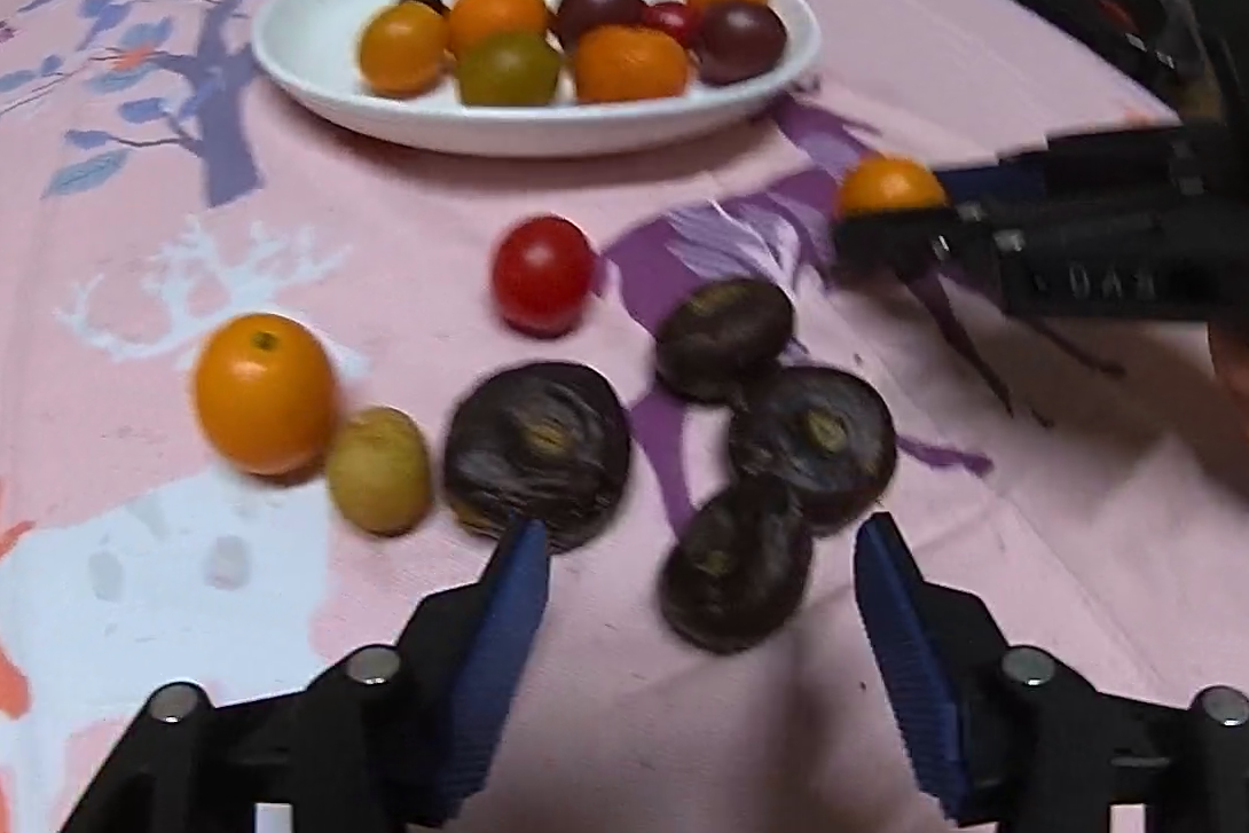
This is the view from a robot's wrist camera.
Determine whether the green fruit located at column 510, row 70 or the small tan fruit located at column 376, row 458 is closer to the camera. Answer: The small tan fruit
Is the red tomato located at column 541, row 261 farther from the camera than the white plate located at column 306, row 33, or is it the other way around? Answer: The white plate
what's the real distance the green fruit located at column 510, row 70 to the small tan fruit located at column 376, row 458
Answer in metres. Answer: Approx. 0.144 m
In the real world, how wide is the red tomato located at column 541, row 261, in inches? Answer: Approx. 1.1 in
